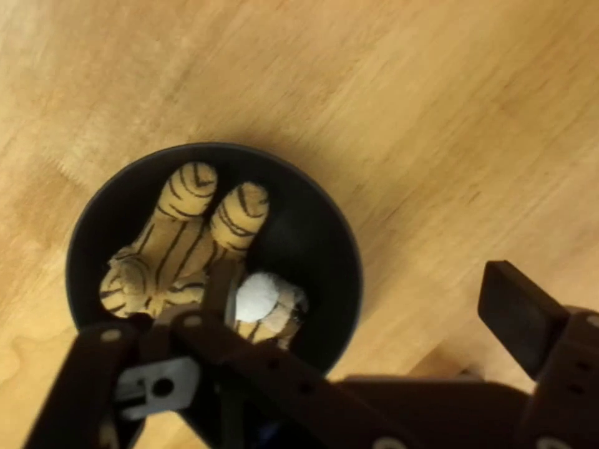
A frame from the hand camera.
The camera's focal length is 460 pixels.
(1) Locate a bowl and estimate the distance from the camera (centimetres). Answer "N/A" if you can't see it.
Solution: [316, 249], 29.2cm
(2) Give a pixel on a stuffed animal, and its distance along the optical axis in centimetres. Answer "N/A" if you can't see it.
Solution: [176, 246], 26.1cm
